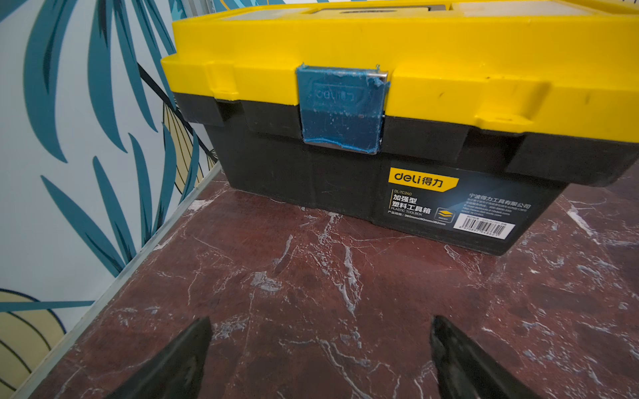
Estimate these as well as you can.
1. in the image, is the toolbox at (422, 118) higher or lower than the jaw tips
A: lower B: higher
B
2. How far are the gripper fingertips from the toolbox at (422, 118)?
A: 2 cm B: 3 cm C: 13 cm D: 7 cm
C
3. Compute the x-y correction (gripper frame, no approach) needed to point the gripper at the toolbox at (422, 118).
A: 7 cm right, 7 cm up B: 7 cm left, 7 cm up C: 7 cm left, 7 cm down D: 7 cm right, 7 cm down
A
